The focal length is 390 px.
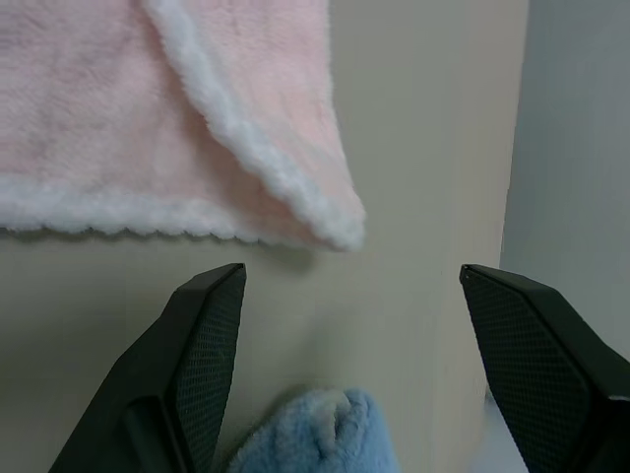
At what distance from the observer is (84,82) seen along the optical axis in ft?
0.264

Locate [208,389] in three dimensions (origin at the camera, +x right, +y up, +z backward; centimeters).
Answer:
(-1.9, -2.9, -7.3)

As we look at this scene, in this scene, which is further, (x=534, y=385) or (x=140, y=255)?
(x=140, y=255)

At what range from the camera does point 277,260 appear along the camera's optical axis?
0.462 ft

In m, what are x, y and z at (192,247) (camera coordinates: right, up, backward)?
(-0.034, -0.003, -0.113)

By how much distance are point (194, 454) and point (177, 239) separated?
0.196 ft

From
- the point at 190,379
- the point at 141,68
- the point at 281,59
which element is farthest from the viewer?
the point at 281,59

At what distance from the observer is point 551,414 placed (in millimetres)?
66

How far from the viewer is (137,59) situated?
3.43 inches

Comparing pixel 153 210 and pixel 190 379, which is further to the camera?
pixel 153 210

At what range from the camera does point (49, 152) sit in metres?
0.079

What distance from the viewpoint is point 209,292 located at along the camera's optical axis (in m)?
0.077

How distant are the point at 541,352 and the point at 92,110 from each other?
10.0 cm

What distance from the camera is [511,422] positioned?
0.258ft

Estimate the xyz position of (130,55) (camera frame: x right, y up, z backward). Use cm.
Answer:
(-4.0, 4.0, -8.6)

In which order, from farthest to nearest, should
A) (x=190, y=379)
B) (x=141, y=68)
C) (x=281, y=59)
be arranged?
(x=281, y=59) > (x=141, y=68) > (x=190, y=379)

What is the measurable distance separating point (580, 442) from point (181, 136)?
103 millimetres

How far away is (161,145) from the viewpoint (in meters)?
0.097

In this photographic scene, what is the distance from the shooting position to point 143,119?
91 millimetres

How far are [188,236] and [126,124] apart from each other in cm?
3.5

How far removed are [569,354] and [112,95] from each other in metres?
0.101

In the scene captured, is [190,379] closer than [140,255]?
Yes

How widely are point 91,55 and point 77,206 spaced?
0.105 feet
